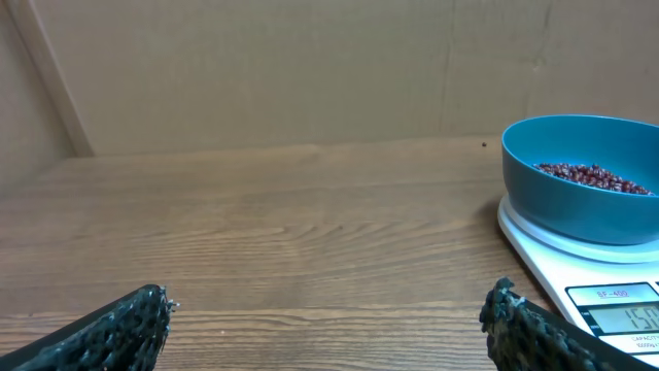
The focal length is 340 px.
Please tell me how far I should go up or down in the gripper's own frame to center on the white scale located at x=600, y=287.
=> Down 11.6 cm.
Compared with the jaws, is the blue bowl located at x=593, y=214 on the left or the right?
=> Right.
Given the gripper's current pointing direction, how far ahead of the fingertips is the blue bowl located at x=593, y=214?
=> 15.3 cm.
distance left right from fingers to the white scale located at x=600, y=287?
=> Right 21.6 cm.
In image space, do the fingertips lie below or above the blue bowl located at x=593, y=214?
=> Below.
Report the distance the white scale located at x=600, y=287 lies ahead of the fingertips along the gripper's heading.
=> 13.2 cm.
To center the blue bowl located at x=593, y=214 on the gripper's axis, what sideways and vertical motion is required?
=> Right 20.7 cm; down 6.2 cm.
